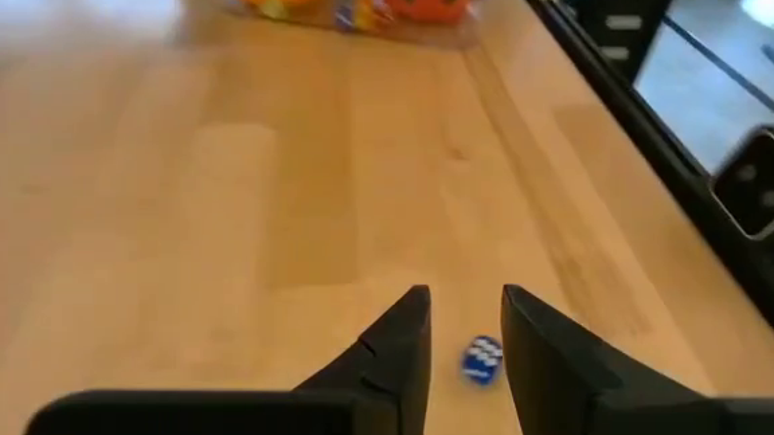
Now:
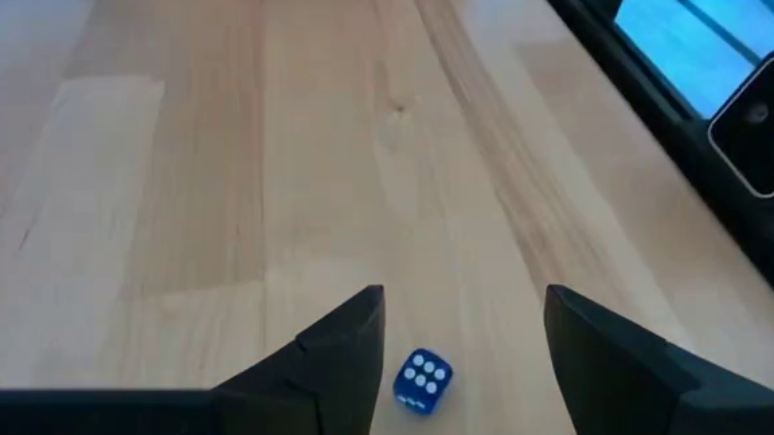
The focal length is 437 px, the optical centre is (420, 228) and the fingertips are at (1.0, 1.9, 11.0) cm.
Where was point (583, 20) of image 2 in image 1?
[608, 87]
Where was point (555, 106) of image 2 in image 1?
[586, 160]
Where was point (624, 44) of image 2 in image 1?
[642, 109]
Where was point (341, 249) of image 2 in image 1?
[418, 262]
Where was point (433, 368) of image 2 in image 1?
[492, 348]
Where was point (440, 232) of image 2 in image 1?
[492, 254]
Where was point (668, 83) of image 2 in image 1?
[679, 143]
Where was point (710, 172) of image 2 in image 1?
[712, 218]
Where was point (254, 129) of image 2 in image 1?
[347, 169]
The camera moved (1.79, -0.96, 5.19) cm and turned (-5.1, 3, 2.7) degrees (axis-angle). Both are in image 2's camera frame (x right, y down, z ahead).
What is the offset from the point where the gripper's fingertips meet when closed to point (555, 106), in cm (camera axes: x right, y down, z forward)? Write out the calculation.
In image 1: (586, 160)
Lens distortion: small
With the camera's turn undone = (586, 160) rotated by (5.1, -3, -2.7) degrees = (559, 114)
Parallax in y = 114 − 106 = 8 px, too small to triangulate
Estimated depth ≈ 24.1 cm
Right of the camera = (x − centre x) × depth / focal length = (555 − 420) × 24.1 / 437 = 7.4 cm
Down from the camera = (y − centre y) × depth / focal length = (106 − 228) × 24.1 / 437 = -6.7 cm
From the fingertips = (right, down, depth) − fingertips = (7.4, -6.7, 24.1) − (1.0, 1.9, 11.0) = (6.4, -8.6, 13.1) cm
Between the fingers? no
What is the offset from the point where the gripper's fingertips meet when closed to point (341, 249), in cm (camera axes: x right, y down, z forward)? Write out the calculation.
In image 1: (418, 262)
Lens distortion: small
With the camera's turn undone = (418, 262) rotated by (5.1, -3, -2.7) degrees = (396, 224)
Parallax in x = 396 − 341 = 55 px
Pixels from centre = 396 − 420 = -24 px
Depth = (focal length × move right − pixels from centre × move ahead) / parallax = (437 × 1.79 − (-24) × 5.19) / 55 = (782.23 − (-124.56)) / 55 = 906.79 / 55 = 16.5 cm
Right of the camera = (x − centre x) × depth / focal length = (341 − 420) × 16.5 / 437 = -3.0 cm
Down from the camera = (y − centre y) × depth / focal length = (249 − 228) × 16.5 / 437 = 0.8 cm
From the fingertips = (right, down, depth) − fingertips = (-3.0, 0.8, 16.5) − (1.0, 1.9, 11.0) = (-4.0, -1.1, 5.5) cm
Between the fingers? no
